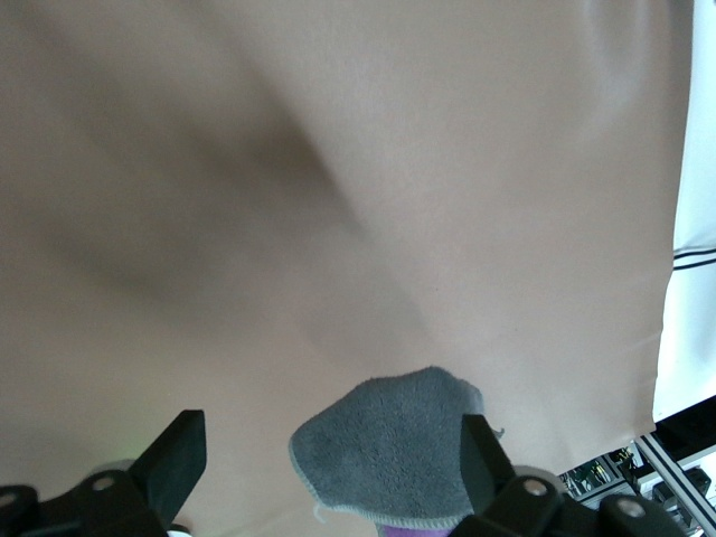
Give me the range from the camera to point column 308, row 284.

In camera coordinates, point column 308, row 284 has a depth of 47.3 cm.

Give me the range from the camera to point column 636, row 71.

In camera coordinates, point column 636, row 71 has a depth of 41.1 cm.

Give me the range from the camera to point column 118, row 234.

In camera coordinates, point column 118, row 234 has a depth of 37.7 cm.

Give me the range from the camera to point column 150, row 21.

In camera coordinates, point column 150, row 21 has a depth of 28.8 cm.

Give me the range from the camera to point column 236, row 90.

In camera coordinates, point column 236, row 90 has a depth of 32.9 cm.

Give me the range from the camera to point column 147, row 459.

In camera coordinates, point column 147, row 459 has a depth of 11.8 cm.

